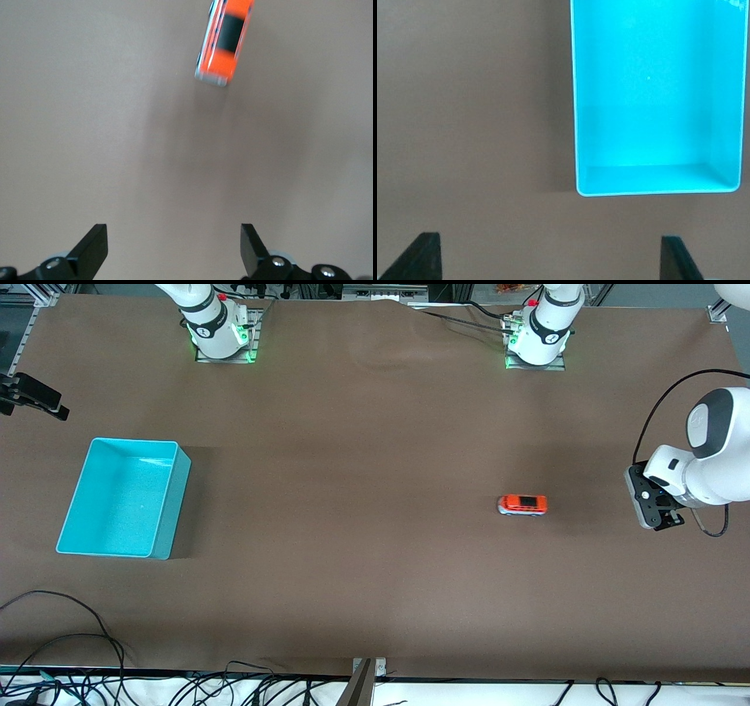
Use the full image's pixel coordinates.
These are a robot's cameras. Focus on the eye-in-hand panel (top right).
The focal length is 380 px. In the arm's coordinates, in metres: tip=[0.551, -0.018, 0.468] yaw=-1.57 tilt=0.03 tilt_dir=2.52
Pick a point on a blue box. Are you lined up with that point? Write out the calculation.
Blue box: at (659, 180)
Spot straight below the gripper: (573, 111)
Offset right in the picture ~ 0.130 m
Offset up in the picture ~ -0.116 m
Picture right, in the arm's axes = (cos(yaw), sin(yaw)) = (cos(-1.57), sin(-1.57)) = (0.001, -1.000)
Picture up, in the arm's axes = (-sin(yaw), cos(yaw)) = (1.000, 0.001)
Move = offset right * picture right + offset up * picture up = 0.130 * (0.001, -1.000) + (-0.116) * (1.000, 0.001) = (-0.116, -0.130) m
Target = tip + move = (0.551, -0.018) + (-0.116, -0.130) = (0.435, -0.148) m
Distance to move = sqrt((-0.116)**2 + (-0.130)**2) = 0.174 m
Lined up (within 0.02 m)? 0.174 >= 0.02, so no
